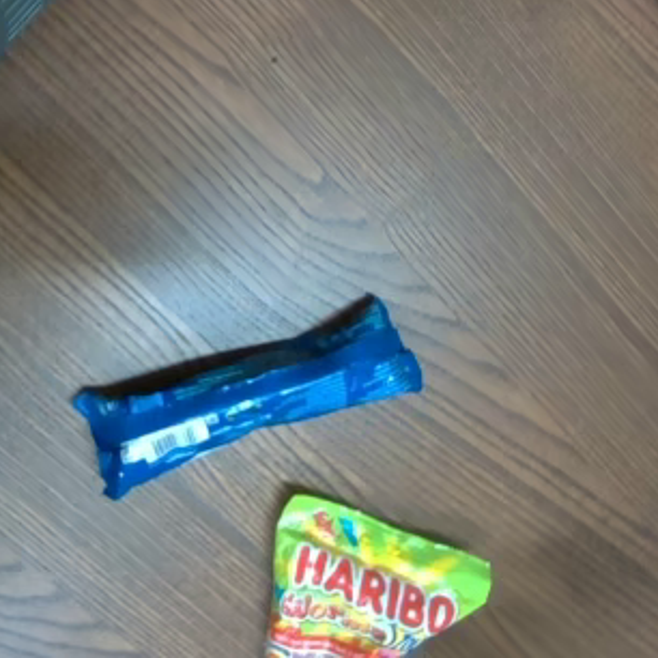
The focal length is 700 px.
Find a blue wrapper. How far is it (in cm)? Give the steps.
Position in the image: (342, 366)
Endpoints: (97, 445), (399, 337)
Apparent size = √((399 − 97)² + (445 − 337)²) = 321 px
Real size ≈ 18.1 cm
Depth = focal length × real size ÷ apparent size = 700 × 18.1 ÷ 321 = 39.5 cm
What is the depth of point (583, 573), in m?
0.51
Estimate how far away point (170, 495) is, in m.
0.41
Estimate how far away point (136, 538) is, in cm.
41.2
